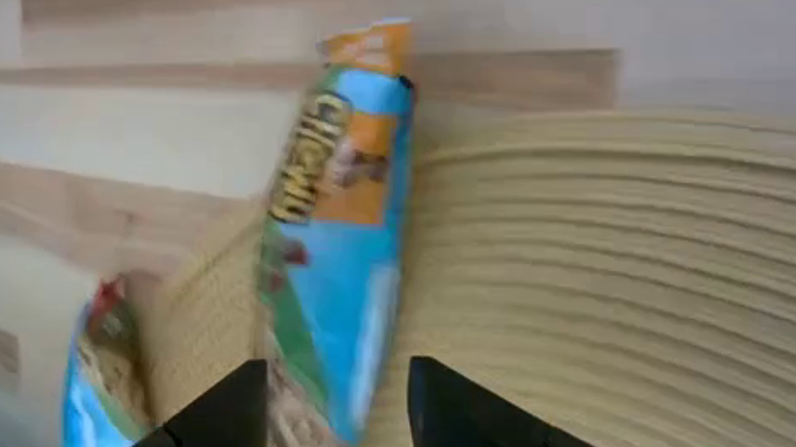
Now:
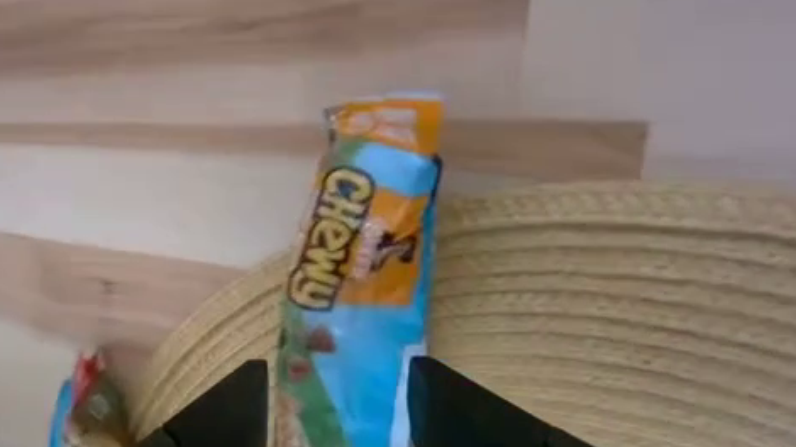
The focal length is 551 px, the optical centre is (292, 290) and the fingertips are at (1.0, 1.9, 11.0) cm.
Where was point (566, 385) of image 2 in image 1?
[527, 308]
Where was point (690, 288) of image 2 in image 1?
[647, 213]
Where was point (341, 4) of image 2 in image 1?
out of view
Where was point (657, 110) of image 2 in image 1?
[631, 36]
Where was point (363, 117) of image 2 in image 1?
[351, 48]
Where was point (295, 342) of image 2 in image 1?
[273, 255]
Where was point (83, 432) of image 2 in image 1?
[96, 345]
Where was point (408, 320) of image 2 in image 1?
[378, 238]
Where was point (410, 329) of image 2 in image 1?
[380, 247]
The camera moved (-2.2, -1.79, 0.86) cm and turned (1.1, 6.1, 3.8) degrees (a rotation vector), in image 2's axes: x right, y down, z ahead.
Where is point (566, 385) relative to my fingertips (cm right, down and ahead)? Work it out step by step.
Same point in image 1: (527, 308)
Lens distortion: small
Corrected for the turn = (527, 308) rotated by (-1.1, -6.1, -3.8) degrees = (462, 305)
Parallax in x = 462 - 566 = -104 px
Pixels from centre = 462 - 292 = 170 px
Depth = (focal length · move right - pixels from centre · move ahead) / parallax = (551 · (-2.2) - 170 · 0.86) / (-104) = (-1212.2 - 146.2) / (-104) = -1358.4 / (-104) = 13.1 cm
Right of the camera = (x - centre x) · depth / focal length = (566 - 292) · 13.1 / 551 = 6.5 cm
Down from the camera = (y - centre y) · depth / focal length = (385 - 290) · 13.1 / 551 = 2.3 cm
From the fingertips = (right, down, depth) - fingertips = (6.5, 2.3, 13.1) - (1.0, 1.9, 11.0) = (5.5, 0.4, 2.1) cm
Between the fingers? no
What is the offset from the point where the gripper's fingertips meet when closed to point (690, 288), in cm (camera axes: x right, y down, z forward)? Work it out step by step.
Same point in image 1: (647, 213)
Lens distortion: small
Corrected for the turn = (647, 213) rotated by (-1.1, -6.1, -3.8) degrees = (563, 208)
Parallax in x = 563 - 690 = -127 px
Pixels from centre = 563 - 292 = 271 px
Depth = (focal length · move right - pixels from centre · move ahead) / parallax = (551 · (-2.2) - 271 · 0.86) / (-127) = (-1212.2 - 233.06) / (-127) = -1445.26 / (-127) = 11.4 cm
Right of the camera = (x - centre x) · depth / focal length = (690 - 292) · 11.4 / 551 = 8.2 cm
Down from the camera = (y - centre y) · depth / focal length = (288 - 290) · 11.4 / 551 = 0.0 cm
From the fingertips = (right, down, depth) - fingertips = (8.2, 0.0, 11.4) - (1.0, 1.9, 11.0) = (7.2, -1.9, 0.4) cm
Between the fingers? no
